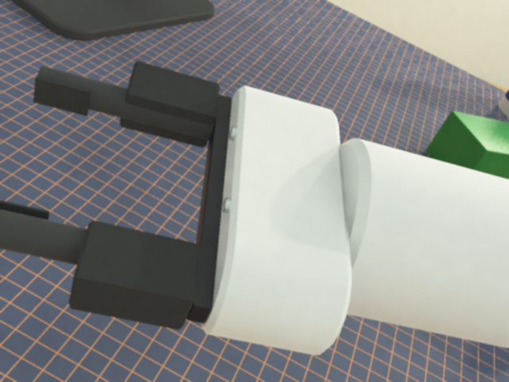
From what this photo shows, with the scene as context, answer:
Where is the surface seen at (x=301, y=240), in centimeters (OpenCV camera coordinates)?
(1.4, 1.5, 18.9)

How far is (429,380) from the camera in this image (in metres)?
0.379

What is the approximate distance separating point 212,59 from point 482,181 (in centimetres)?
42.7

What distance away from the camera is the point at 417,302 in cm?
20.6

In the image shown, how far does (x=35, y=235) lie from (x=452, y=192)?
131mm

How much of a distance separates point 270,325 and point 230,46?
501 millimetres

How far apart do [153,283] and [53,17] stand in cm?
42.0

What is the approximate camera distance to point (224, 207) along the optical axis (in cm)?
19.4

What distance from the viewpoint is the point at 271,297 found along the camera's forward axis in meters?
0.179

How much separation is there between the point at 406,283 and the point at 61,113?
0.320 m

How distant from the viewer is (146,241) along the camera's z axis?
18.4cm

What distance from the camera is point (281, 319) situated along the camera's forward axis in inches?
7.14

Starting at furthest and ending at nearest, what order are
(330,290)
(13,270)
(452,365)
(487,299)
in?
1. (452,365)
2. (13,270)
3. (487,299)
4. (330,290)

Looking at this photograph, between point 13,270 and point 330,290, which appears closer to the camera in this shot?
point 330,290

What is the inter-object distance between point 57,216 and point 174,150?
120mm

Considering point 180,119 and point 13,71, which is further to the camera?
point 13,71

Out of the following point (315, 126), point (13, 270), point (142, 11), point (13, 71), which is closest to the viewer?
point (315, 126)

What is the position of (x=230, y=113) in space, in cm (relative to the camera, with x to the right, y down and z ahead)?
(-0.9, -3.0, 24.2)

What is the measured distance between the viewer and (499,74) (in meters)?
4.062

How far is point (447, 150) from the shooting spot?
1.972 feet

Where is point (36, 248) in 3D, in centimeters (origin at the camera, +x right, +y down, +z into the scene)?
(-6.2, 1.6, 17.9)

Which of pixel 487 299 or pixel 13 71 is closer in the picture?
pixel 487 299

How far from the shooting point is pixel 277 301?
0.590 feet
